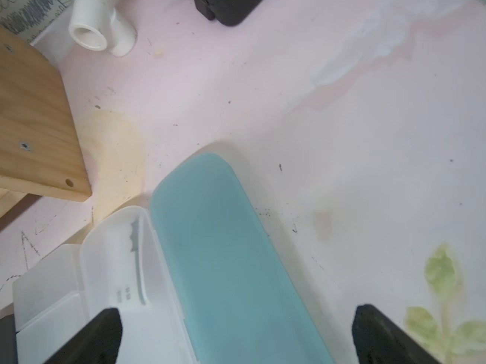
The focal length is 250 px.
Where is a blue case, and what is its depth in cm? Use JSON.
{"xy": [261, 352], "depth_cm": 15.3}
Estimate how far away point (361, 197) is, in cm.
16.6
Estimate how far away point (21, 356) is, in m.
0.208
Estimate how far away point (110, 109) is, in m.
0.274
